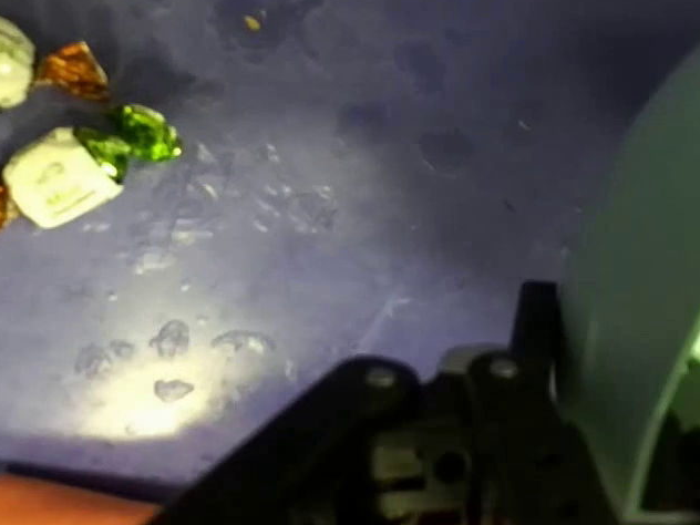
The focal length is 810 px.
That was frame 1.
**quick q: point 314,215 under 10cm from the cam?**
Nope.

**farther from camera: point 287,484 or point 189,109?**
Point 189,109.

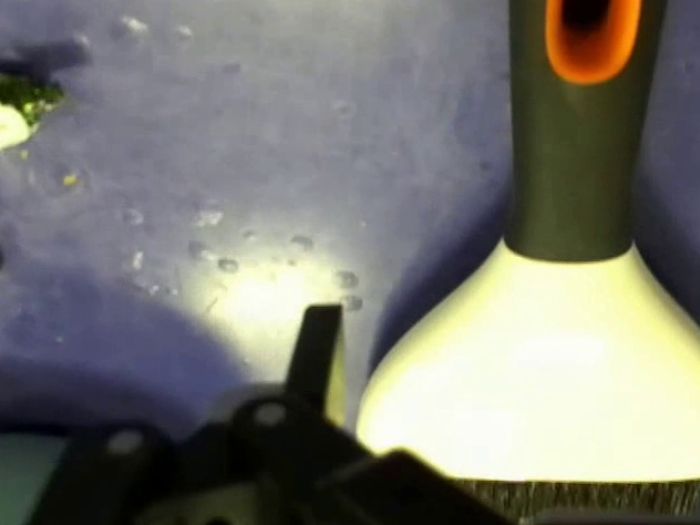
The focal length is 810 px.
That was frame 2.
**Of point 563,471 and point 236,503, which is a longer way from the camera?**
Point 563,471.

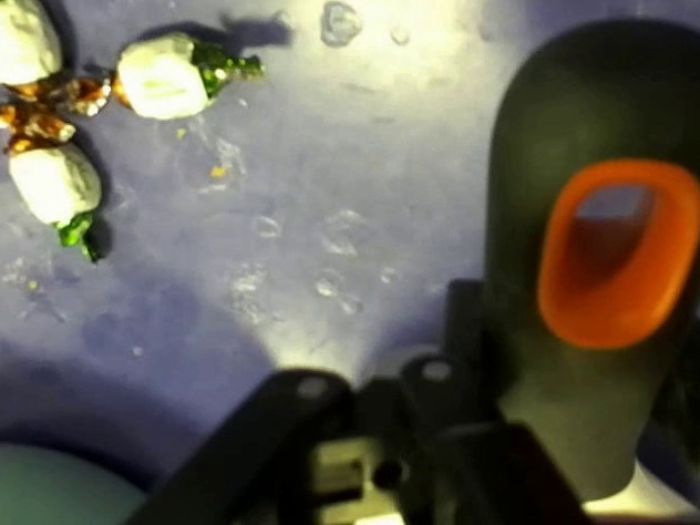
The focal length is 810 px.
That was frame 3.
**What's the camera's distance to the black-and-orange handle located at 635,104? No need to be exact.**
10cm.

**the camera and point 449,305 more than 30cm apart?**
Nope.

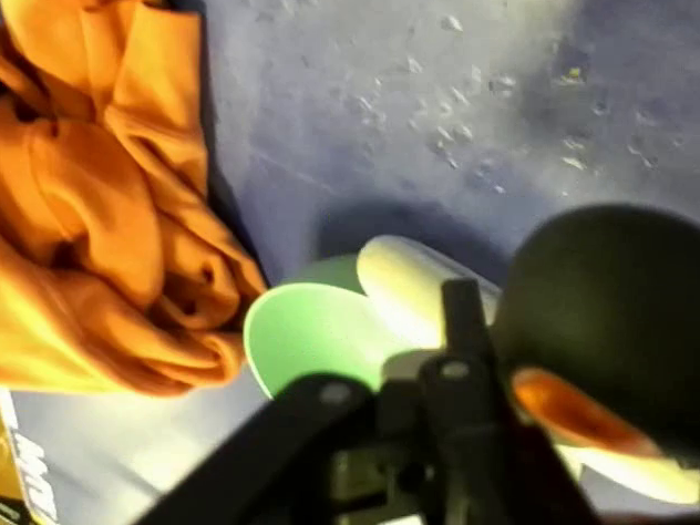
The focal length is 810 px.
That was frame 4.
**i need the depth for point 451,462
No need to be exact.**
10cm.

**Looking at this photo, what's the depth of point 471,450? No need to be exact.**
10cm.

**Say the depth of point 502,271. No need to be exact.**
47cm.

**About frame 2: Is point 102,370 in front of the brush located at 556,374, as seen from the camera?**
Nope.

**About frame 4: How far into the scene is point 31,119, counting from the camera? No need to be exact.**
51cm.

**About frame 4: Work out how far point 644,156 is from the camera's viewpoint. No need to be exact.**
38cm.

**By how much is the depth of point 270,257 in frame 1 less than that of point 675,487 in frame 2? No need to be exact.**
7cm.

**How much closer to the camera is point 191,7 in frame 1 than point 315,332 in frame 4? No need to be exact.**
36cm.

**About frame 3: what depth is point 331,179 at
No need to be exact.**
23cm.

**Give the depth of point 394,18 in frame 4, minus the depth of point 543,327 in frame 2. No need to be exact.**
15cm.

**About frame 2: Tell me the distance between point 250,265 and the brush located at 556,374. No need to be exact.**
11cm.

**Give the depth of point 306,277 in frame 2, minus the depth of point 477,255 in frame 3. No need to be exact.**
5cm.

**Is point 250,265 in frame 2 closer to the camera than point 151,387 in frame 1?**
Nope.

